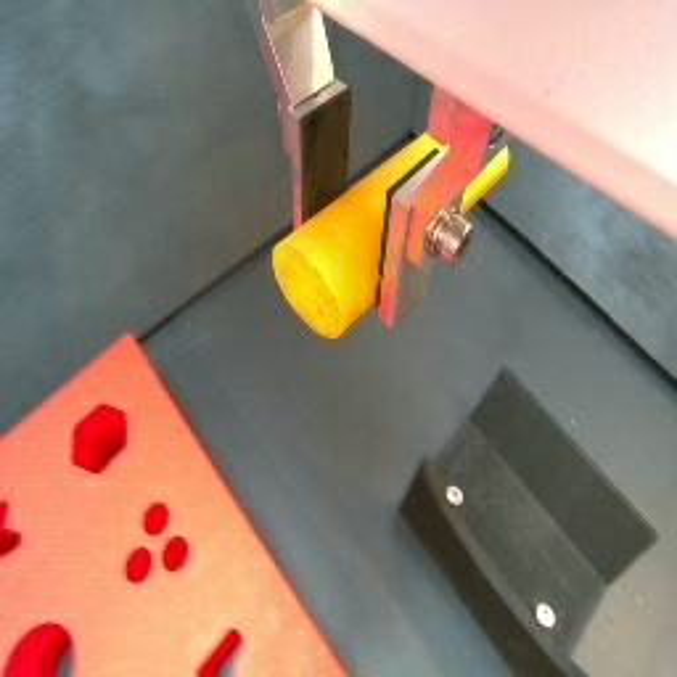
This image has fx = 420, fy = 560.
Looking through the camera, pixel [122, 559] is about 9.1 inches away.
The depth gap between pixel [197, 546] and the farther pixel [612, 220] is 4.6 inches.
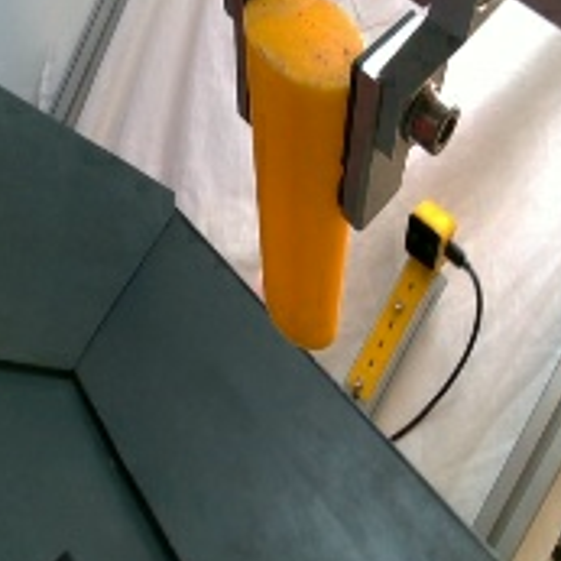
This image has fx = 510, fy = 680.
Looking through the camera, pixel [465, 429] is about 21.7 inches away.
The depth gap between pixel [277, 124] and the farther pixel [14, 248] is 14.7 inches.
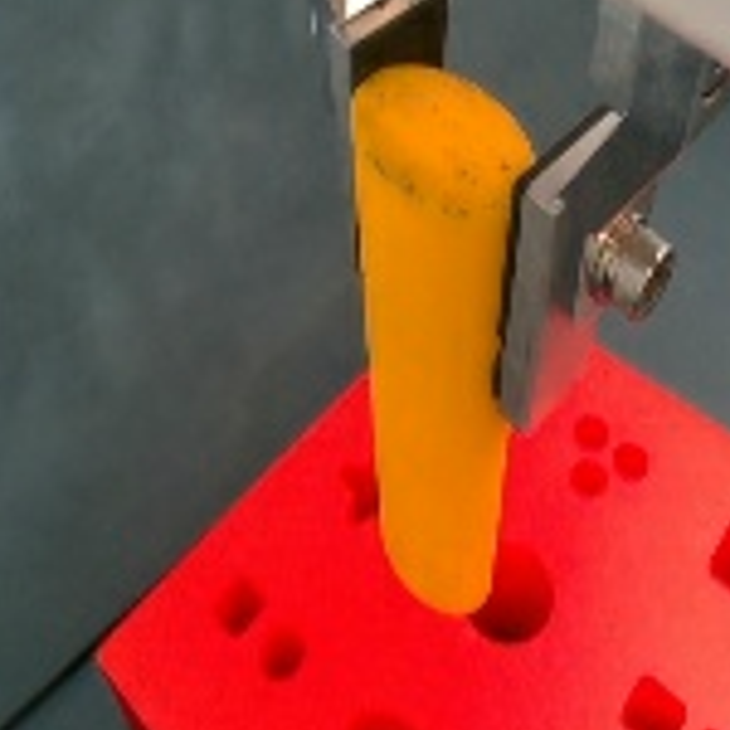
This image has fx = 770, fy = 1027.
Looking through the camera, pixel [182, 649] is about 11.3 inches away.
